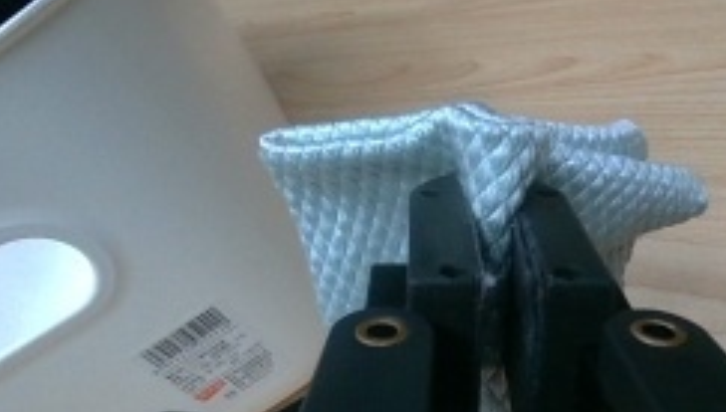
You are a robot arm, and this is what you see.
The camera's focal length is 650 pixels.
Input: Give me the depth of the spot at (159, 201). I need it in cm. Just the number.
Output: 19.5
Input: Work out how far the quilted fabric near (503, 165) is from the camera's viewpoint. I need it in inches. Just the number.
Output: 3.7
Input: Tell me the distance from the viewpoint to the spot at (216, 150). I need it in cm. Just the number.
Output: 20.1
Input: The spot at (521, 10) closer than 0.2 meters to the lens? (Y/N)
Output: N
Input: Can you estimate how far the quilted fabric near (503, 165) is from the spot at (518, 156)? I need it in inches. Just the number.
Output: 0.1
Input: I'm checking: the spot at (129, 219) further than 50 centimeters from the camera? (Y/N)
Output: N
